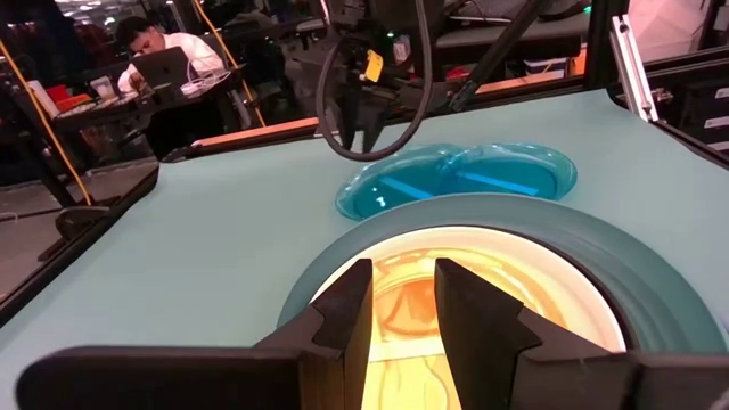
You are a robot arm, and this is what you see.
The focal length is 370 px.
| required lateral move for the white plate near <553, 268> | right |
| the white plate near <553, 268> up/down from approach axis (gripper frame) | 6.4 cm down |
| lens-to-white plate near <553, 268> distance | 24.2 cm |
